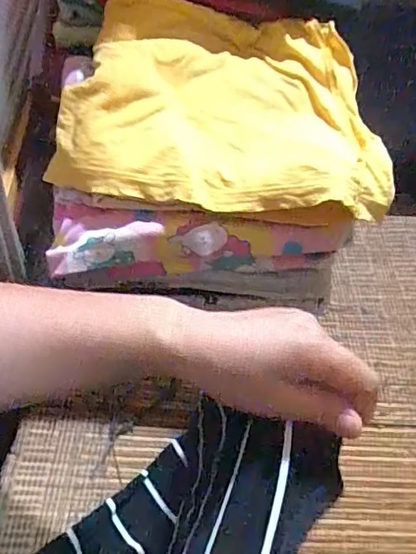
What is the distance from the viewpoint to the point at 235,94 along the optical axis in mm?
441

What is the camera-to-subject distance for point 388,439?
19.85 inches

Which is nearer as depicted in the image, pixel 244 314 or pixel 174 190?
pixel 244 314

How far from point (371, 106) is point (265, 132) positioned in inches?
21.50

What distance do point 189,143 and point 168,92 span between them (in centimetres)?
5.6

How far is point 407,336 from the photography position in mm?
560

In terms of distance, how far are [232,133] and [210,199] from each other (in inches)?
2.62

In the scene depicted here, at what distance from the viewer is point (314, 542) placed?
0.45m

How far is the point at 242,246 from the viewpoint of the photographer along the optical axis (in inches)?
16.20

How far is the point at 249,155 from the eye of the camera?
408 mm

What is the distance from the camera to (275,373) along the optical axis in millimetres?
292

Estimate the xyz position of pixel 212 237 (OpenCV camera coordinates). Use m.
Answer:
(0.004, -0.030, 0.399)

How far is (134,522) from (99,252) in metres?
0.22

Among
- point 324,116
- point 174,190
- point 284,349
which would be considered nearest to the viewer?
point 284,349

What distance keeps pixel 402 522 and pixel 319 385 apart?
0.27 m

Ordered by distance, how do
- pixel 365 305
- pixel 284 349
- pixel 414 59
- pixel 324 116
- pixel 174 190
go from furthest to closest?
pixel 414 59
pixel 365 305
pixel 324 116
pixel 174 190
pixel 284 349

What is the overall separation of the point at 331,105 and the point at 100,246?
22.1 centimetres

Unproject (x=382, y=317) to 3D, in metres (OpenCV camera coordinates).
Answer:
(0.188, 0.044, 0.566)

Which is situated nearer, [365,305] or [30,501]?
[30,501]

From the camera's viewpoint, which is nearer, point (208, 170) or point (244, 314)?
point (244, 314)

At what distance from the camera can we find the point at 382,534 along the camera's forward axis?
0.47 metres

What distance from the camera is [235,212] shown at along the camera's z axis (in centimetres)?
39.4

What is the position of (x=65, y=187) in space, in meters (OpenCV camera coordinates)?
(-0.108, -0.068, 0.391)
